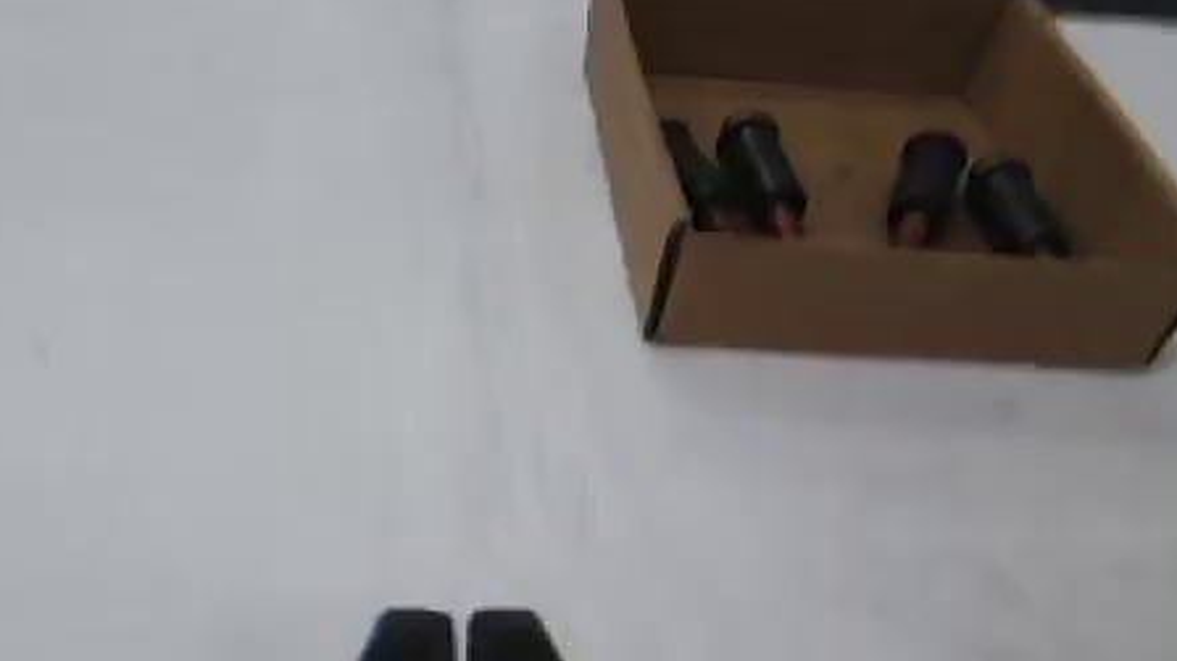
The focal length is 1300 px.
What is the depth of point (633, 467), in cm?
32.4
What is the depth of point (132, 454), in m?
0.309
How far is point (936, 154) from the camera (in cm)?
41.7
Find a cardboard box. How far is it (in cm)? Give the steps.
Pixel: (907, 306)
Opposite edges: (601, 147), (1174, 180)
Span in pixels = √((1174 − 601)² + (180 − 147)²) = 574 px
True span ≈ 16.4 cm
Distance from the camera = focal length × true span / span in pixels = 1300 × 16.4 / 574 = 37.1 cm
